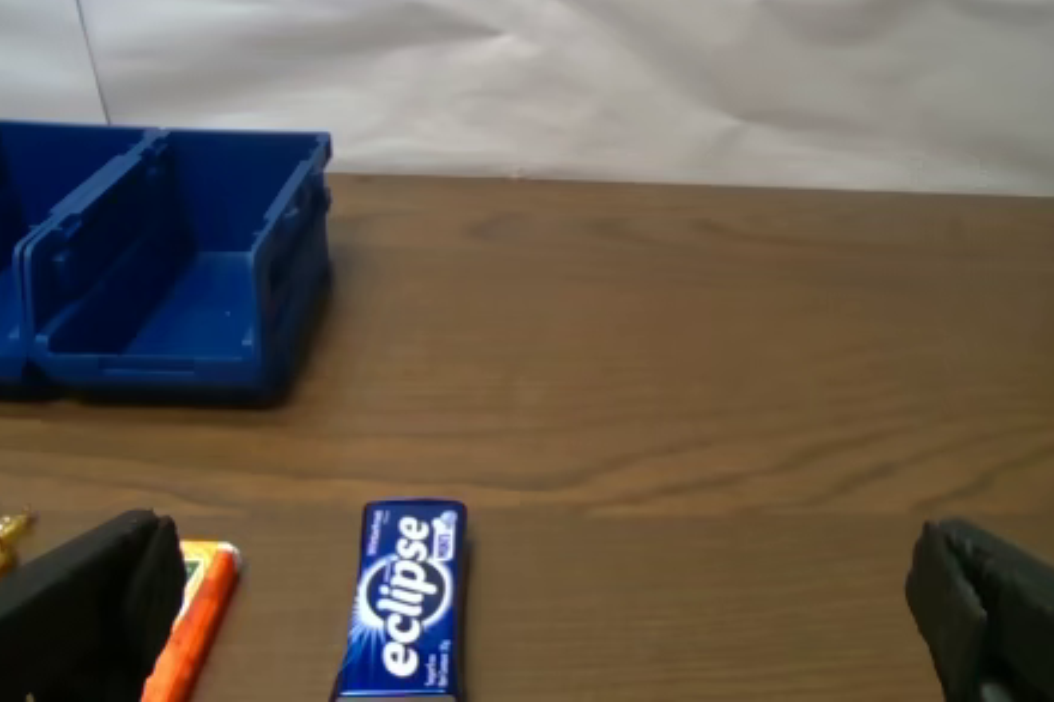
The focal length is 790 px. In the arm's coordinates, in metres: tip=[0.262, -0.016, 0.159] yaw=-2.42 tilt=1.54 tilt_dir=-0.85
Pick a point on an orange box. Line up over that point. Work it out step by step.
Orange box: at (195, 607)
Spot straight below the gripper: below the picture
Error right in the picture ≈ -0.040 m
Error up in the picture ≈ -0.012 m (measured in the arm's xy plane; from this camera angle, the point appears above the landing spot)
Picture right, in the arm's axes = (cos(yaw), sin(yaw)) = (cos(-2.42), sin(-2.42)) = (-0.751, -0.661)
Picture up, in the arm's axes = (-sin(yaw), cos(yaw)) = (0.661, -0.751)
Move = error right × picture right + error up × picture up = -0.040 × (-0.751, -0.661) + (-0.012) × (0.661, -0.751) = (0.022, 0.035) m
New position = tip + move = (0.262, -0.016) + (0.022, 0.035) = (0.284, 0.019) m
Length of the move = √(0.022² + 0.035²) = 0.041 m
Lined up already (within 0.02 m)? 0.041 ≥ 0.02, so no
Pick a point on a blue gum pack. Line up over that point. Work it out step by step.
Blue gum pack: at (403, 604)
Spot straight below the gripper: below the picture
Error right in the picture ≈ -0.043 m
Error up in the picture ≈ 0.098 m
Picture right, in the arm's axes = (cos(yaw), sin(yaw)) = (cos(-2.42), sin(-2.42)) = (-0.751, -0.661)
Picture up, in the arm's axes = (-sin(yaw), cos(yaw)) = (0.661, -0.751)
Move = error right × picture right + error up × picture up = -0.043 × (-0.751, -0.661) + 0.098 × (0.661, -0.751) = (0.097, -0.045) m
New position = tip + move = (0.262, -0.016) + (0.097, -0.045) = (0.359, -0.061) m
Length of the move = √(0.097² + (-0.045)²) = 0.107 m
Lined up already (within 0.02 m)? 0.107 ≥ 0.02, so no
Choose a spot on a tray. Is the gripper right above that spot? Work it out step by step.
Tray: at (154, 295)
Spot straight below the gripper: below the picture
Error right in the picture ≈ -0.219 m
Error up in the picture ≈ 0.299 m
Picture right, in the arm's axes = (cos(yaw), sin(yaw)) = (cos(-2.42), sin(-2.42)) = (-0.751, -0.661)
Picture up, in the arm's axes = (-sin(yaw), cos(yaw)) = (0.661, -0.751)
Move = error right × picture right + error up × picture up = -0.219 × (-0.751, -0.661) + 0.299 × (0.661, -0.751) = (0.362, -0.080) m
New position = tip + move = (0.262, -0.016) + (0.362, -0.080) = (0.624, -0.096) m
Length of the move = √(0.362² + (-0.080)²) = 0.371 m
Lined up (within 0.02 m)? 0.371 ≥ 0.02, so no
